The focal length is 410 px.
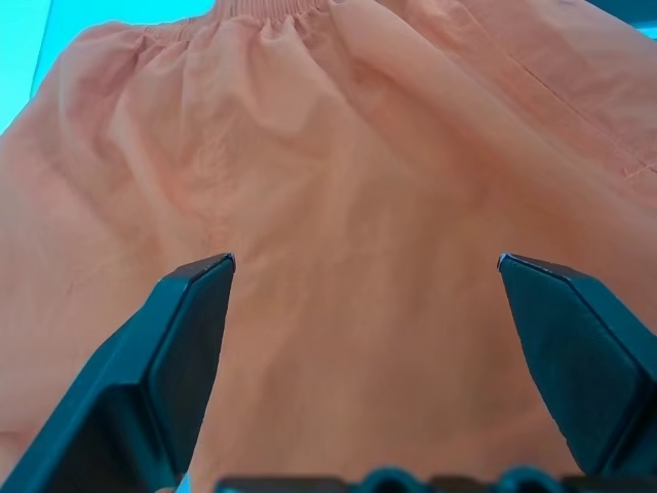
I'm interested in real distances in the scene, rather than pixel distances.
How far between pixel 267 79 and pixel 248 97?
0.013m

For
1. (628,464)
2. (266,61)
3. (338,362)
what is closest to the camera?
(628,464)

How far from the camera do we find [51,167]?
19.5cm

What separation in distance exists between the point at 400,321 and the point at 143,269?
0.332ft

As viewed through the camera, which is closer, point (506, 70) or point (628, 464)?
point (628, 464)

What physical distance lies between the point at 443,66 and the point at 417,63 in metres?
0.011

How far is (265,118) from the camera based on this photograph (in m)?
0.179

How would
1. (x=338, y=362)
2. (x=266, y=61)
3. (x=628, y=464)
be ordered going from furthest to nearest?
(x=266, y=61), (x=338, y=362), (x=628, y=464)

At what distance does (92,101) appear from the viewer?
0.206 m

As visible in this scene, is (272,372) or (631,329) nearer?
(631,329)

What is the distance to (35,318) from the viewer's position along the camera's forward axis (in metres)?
0.164

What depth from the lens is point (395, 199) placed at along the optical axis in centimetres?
14.9

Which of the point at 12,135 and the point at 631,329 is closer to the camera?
the point at 631,329

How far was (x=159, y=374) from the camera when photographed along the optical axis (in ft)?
0.201

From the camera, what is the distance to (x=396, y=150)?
15.9 cm

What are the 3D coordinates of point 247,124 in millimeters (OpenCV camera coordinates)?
(-36, -54, 179)

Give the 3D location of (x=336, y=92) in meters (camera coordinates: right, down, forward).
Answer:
(0.003, -0.066, 0.175)

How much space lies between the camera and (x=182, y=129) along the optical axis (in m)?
0.181

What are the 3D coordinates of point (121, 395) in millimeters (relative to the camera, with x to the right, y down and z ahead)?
(-30, 22, 58)

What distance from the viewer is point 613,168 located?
0.456ft

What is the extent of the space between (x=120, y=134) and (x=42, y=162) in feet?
0.157

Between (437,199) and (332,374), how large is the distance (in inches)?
2.99

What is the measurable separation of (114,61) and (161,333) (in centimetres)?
20.8
